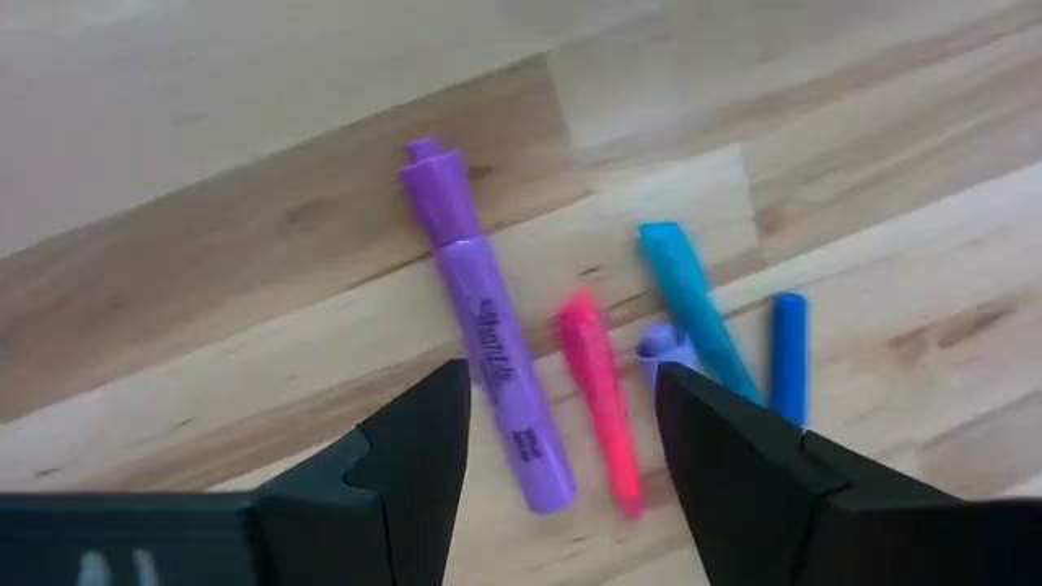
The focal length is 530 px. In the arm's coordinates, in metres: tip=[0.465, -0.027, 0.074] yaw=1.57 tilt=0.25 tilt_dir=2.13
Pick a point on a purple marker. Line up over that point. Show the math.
Purple marker: at (487, 331)
Going straight down, the gripper lands at: (523, 325)
Error right in the image: about -0.011 m
Error up in the image: about -0.001 m
Image right, in the arm's axes = (cos(yaw), sin(yaw)) = (cos(1.57), sin(1.57)) = (0.001, 1.000)
Image up, in the arm's axes = (-sin(yaw), cos(yaw)) = (-1.000, 0.001)
Move = error right * image right + error up * image up = -0.011 * (0.001, 1.000) + (-0.001) * (-1.000, 0.001) = (0.001, -0.011) m
Goal = tip + move = (0.465, -0.027) + (0.001, -0.011) = (0.466, -0.038) m
Length of the move = sqrt(0.001^2 + (-0.011)^2) = 0.011 m
Already lined up (within 0.02 m)? 0.011 < 0.02, so yes
